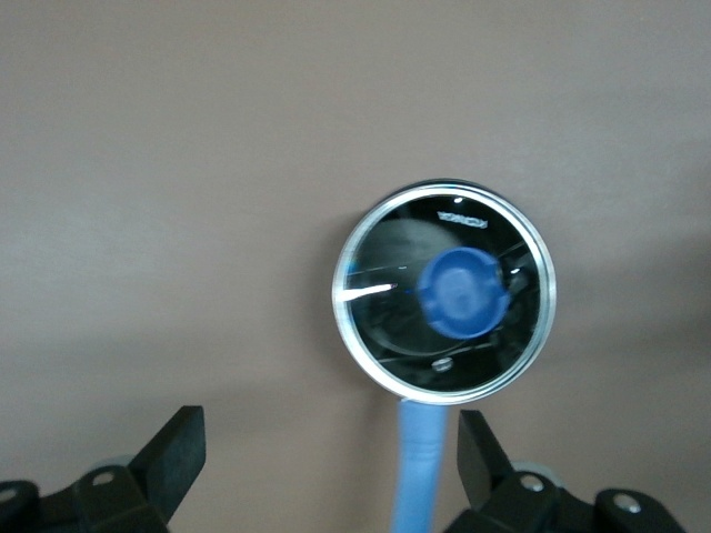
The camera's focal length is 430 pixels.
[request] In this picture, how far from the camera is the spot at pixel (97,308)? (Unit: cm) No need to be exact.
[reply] 41 cm.
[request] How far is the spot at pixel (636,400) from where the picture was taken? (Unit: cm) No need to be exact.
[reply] 43 cm.
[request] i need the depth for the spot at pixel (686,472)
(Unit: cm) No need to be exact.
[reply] 43 cm.
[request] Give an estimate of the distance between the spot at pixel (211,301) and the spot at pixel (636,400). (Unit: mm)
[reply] 433 mm.
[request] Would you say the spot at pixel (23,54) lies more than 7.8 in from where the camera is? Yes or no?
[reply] Yes.
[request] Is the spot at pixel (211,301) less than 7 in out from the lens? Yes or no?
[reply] No.
